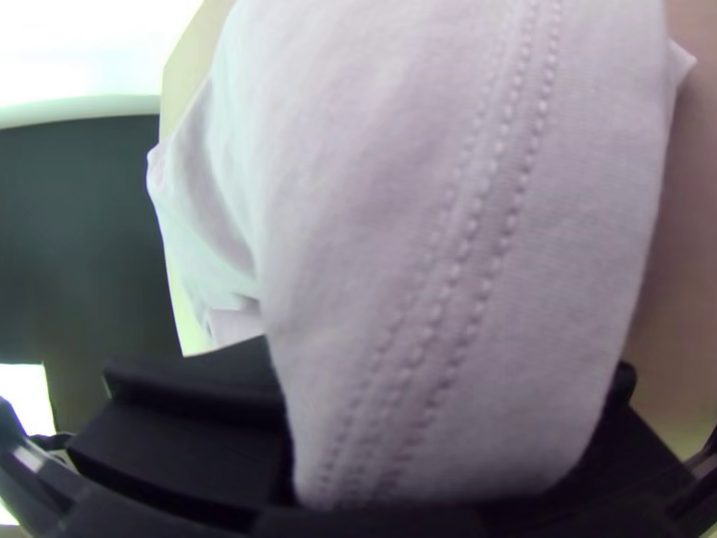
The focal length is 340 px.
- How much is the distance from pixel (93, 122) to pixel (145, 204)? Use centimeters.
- 50 cm
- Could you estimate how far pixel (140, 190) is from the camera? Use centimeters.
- 138 cm
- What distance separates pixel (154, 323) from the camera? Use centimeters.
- 153 cm
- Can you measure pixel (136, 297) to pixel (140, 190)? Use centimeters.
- 52 cm
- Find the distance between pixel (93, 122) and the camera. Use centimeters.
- 113 cm
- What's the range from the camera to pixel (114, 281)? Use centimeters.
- 136 cm
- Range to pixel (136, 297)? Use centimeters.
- 144 cm
